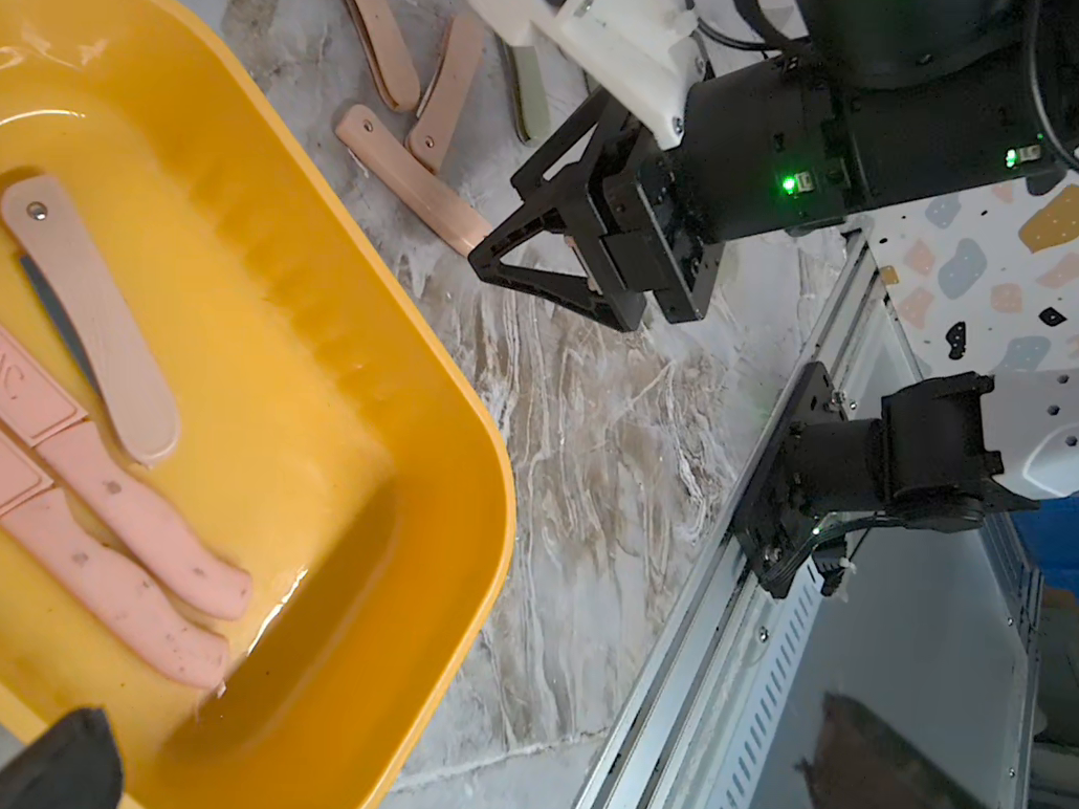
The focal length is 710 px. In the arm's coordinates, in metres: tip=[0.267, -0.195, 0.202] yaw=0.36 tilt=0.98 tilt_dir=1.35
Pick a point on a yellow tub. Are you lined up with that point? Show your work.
Yellow tub: at (339, 467)
Going straight down, the gripper lands at: (111, 638)
Error right in the picture ~ 0.083 m
Error up in the picture ~ 0.059 m
Picture right, in the arm's axes = (cos(yaw), sin(yaw)) = (cos(0.36), sin(0.36)) = (0.936, 0.352)
Picture up, in the arm's axes = (-sin(yaw), cos(yaw)) = (-0.352, 0.936)
Move = error right * picture right + error up * picture up = 0.083 * (0.936, 0.352) + 0.059 * (-0.352, 0.936) = (0.057, 0.084) m
New position = tip + move = (0.267, -0.195) + (0.057, 0.084) = (0.324, -0.111) m
Length of the move = sqrt(0.057**2 + 0.084**2) = 0.102 m
Lined up (within 0.02 m)? 0.102 >= 0.02, so no
